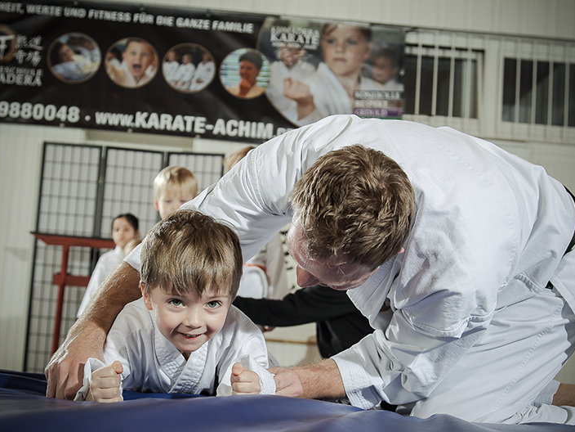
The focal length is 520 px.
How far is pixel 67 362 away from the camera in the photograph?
105 cm

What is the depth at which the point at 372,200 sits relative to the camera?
89 centimetres

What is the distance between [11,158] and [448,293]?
3.90 m

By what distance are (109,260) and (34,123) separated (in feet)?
4.31

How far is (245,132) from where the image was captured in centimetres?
391

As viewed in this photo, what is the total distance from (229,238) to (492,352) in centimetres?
73

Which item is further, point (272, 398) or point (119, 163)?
point (119, 163)

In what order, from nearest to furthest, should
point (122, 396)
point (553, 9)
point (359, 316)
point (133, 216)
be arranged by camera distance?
point (122, 396), point (359, 316), point (133, 216), point (553, 9)

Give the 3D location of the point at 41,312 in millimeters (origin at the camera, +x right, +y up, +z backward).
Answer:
(-1832, -720, -3870)

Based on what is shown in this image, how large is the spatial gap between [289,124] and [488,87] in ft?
5.50

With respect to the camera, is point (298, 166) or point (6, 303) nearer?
point (298, 166)

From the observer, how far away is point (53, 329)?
12.6 feet

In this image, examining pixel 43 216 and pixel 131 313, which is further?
pixel 43 216

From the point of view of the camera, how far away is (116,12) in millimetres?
3942

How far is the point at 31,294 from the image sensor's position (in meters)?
3.88

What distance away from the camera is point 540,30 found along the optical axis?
4.23 meters

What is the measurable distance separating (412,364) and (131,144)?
3313mm

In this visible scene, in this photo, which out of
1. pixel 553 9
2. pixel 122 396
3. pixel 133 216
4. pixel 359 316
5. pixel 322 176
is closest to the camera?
pixel 322 176

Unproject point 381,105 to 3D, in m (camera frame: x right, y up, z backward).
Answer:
(0.72, 0.84, -3.96)

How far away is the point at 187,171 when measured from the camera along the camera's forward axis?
105 inches

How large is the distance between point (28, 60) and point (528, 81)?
391 cm

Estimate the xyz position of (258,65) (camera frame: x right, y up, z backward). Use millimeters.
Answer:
(-220, 1140, -3936)

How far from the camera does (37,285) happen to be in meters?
3.89
